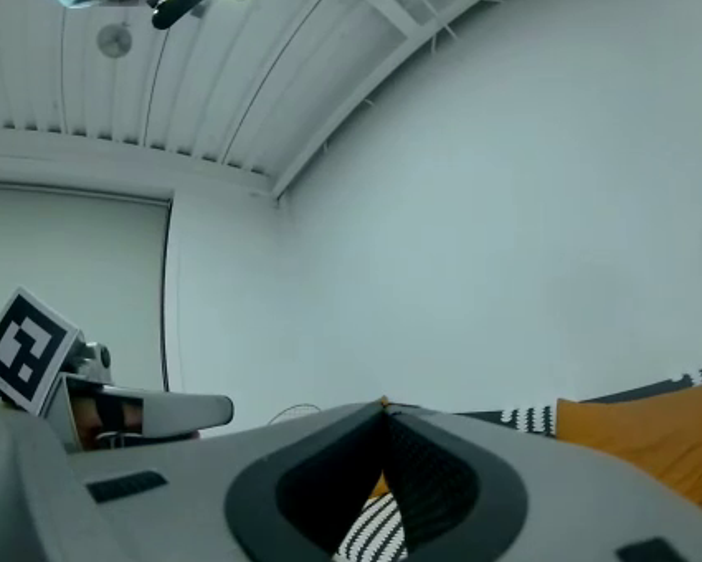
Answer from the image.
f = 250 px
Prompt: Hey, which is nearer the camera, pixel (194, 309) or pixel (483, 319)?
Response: Pixel (483, 319)

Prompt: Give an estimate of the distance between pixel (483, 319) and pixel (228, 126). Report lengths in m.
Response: 2.32 metres

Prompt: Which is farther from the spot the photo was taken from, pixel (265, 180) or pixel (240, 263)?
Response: Pixel (265, 180)

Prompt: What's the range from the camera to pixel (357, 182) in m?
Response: 1.71 metres

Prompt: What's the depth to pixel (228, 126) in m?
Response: 1.81 metres

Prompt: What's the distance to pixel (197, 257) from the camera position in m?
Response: 1.90 metres

